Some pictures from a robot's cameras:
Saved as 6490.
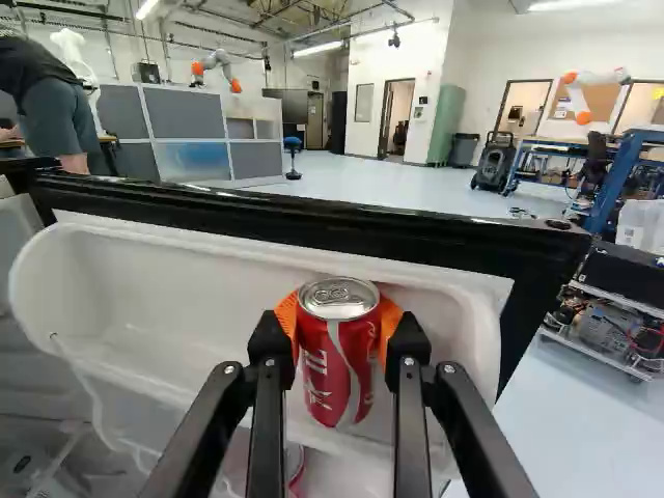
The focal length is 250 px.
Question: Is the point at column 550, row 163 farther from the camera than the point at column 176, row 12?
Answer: no

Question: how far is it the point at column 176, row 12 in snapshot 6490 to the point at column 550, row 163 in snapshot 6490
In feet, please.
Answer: 29.8 ft

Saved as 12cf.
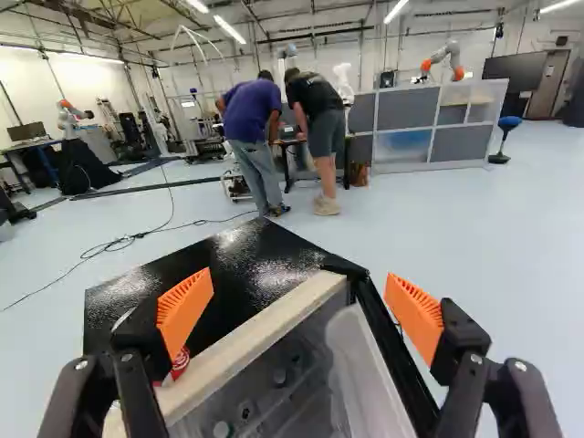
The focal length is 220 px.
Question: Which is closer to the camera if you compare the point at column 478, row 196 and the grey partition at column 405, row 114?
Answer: the point at column 478, row 196

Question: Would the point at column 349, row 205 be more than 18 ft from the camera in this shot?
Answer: no

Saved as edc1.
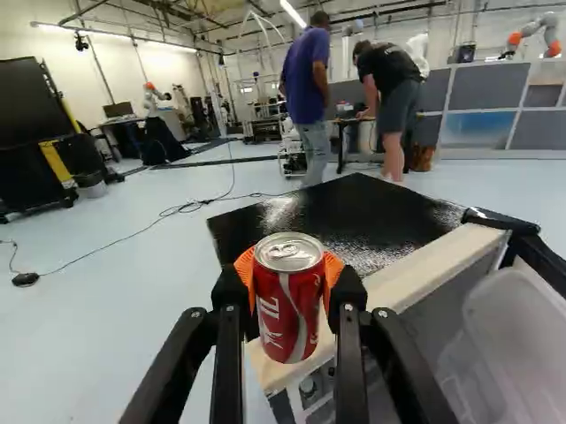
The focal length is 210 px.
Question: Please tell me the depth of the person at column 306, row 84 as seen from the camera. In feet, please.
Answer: 6.1 ft

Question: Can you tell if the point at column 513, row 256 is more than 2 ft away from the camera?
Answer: no

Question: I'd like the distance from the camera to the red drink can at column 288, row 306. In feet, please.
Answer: 0.5 ft

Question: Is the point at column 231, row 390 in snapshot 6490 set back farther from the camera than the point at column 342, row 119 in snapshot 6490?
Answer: no

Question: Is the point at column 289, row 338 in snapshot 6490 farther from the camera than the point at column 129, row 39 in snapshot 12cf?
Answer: no

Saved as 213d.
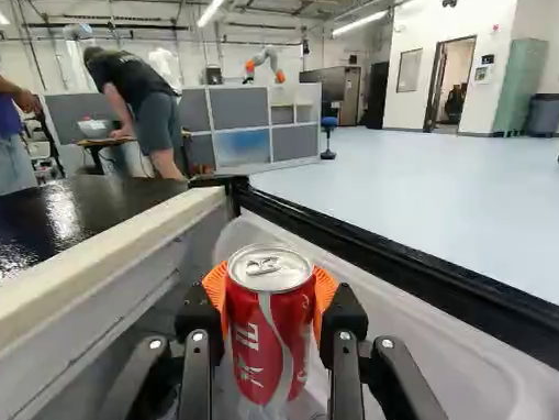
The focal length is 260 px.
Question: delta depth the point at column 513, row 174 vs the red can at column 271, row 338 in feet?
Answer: 11.1 ft

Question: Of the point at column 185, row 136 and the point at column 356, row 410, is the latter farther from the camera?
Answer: no

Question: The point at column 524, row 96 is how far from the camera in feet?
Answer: 18.8 ft

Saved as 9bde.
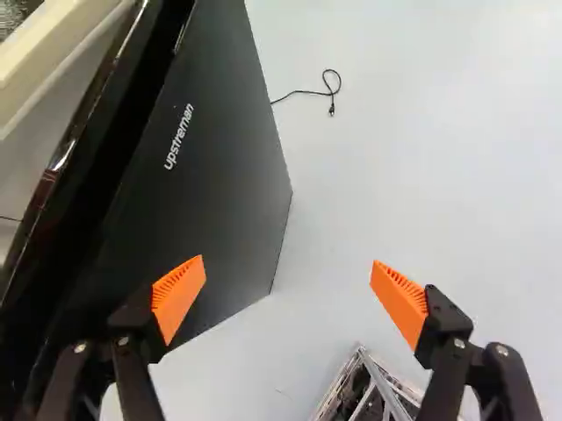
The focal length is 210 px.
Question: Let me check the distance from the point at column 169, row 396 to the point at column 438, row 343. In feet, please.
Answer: 3.6 ft

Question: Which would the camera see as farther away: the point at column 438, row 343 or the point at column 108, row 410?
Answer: the point at column 108, row 410

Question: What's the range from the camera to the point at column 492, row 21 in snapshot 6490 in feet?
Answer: 18.3 ft

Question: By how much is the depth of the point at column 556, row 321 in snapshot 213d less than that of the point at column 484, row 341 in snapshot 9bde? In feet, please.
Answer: 2.0 ft

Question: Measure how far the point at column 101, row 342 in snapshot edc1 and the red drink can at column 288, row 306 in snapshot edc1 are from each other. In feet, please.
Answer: 4.9 ft

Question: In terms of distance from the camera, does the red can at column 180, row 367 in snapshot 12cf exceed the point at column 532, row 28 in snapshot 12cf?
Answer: no

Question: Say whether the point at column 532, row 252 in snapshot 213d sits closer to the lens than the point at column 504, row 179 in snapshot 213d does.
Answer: yes

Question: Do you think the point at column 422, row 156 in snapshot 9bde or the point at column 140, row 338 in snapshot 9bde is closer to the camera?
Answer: the point at column 140, row 338 in snapshot 9bde

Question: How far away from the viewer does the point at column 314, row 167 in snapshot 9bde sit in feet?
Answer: 3.3 ft

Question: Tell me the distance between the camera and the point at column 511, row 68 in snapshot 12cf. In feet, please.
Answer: 20.3 ft

